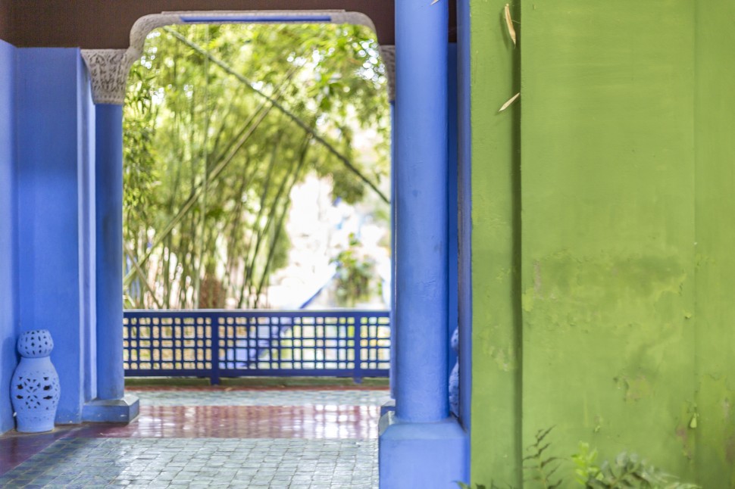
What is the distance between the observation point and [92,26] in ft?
23.1

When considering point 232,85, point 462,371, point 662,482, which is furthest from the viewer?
point 232,85

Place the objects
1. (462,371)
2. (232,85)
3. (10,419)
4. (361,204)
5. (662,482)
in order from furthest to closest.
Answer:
(361,204) → (232,85) → (10,419) → (462,371) → (662,482)

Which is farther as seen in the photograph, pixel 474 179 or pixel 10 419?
pixel 10 419

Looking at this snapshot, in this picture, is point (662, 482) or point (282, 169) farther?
point (282, 169)

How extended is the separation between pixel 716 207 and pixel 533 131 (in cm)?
79

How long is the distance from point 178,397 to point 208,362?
2.75 feet

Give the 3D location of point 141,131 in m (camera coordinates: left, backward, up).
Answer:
(2.38, -9.46, 1.19)

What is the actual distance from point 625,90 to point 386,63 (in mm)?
3834

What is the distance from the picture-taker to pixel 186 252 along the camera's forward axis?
33.2 ft

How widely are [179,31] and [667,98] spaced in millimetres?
7151

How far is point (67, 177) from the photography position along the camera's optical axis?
6871mm

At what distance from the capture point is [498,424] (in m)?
3.66

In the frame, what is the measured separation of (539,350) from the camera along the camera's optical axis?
3.55m

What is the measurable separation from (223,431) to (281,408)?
41.7 inches

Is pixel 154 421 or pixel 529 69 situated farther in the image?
pixel 154 421

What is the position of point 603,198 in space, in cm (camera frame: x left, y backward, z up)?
(-93, -355, 18)

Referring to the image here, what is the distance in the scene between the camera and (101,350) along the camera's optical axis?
728 cm

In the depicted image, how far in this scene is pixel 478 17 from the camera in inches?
143

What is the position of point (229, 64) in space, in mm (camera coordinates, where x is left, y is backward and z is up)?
(1578, -10266, 2053)

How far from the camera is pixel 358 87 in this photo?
36.1ft

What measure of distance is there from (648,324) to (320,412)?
14.8 ft

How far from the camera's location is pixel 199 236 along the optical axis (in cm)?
1016
